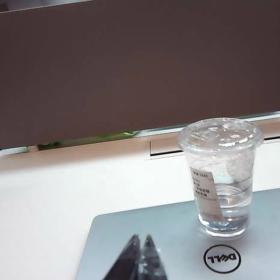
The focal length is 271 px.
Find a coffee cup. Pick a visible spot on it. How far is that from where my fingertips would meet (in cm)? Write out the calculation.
Where the fingertips would meet: at (142, 246), depth ≈ 9.5 cm
Coffee cup: at (222, 175), depth ≈ 30.8 cm
Forward = object depth - fingertip depth = 30.8 - 9.5 = 21.3 cm
Right of the fingertips ≈ 7.0 cm
Down from the fingertips ≈ 0.6 cm
Straight-line distance = √(forward² + right² + down²) = √(21.3² + 7.0² + 0.6²) = 22.4 cm
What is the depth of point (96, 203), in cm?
47.7
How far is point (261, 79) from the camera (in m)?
0.706
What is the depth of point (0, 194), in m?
0.555
